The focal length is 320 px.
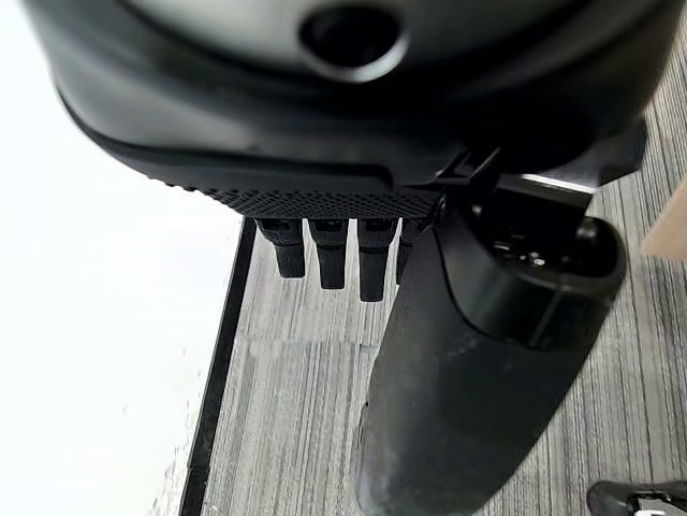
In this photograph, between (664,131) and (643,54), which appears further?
(664,131)

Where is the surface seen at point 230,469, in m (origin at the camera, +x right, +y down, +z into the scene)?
(-0.242, 0.372, 0.612)

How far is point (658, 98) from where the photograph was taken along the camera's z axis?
579 millimetres

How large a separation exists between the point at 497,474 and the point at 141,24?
91 mm

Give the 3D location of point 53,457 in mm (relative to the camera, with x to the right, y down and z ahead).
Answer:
(-401, 245, 420)

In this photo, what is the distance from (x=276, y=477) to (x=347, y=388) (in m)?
0.199

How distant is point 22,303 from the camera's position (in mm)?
405

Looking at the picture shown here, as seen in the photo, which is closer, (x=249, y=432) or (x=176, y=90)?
(x=176, y=90)

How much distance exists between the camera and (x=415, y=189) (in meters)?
0.065

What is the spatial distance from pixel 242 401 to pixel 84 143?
0.506m

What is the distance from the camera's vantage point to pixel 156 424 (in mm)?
552

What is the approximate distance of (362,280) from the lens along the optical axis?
6.96 inches

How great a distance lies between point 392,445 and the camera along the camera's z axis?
0.067 m

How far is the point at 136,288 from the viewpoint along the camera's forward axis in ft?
1.752

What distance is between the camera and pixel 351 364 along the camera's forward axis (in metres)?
0.592

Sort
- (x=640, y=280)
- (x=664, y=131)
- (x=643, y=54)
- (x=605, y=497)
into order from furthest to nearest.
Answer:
(x=664, y=131) → (x=640, y=280) → (x=605, y=497) → (x=643, y=54)

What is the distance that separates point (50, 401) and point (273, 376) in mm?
322

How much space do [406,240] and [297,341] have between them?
21.91 inches

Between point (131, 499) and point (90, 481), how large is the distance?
0.264 feet

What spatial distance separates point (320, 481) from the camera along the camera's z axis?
21.46 inches

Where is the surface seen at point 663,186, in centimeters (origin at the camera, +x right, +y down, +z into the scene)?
(49.8, -13.7, 52.8)

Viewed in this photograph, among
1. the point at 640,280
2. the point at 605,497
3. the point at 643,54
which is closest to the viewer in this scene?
the point at 643,54

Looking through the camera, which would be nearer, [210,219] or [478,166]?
[478,166]
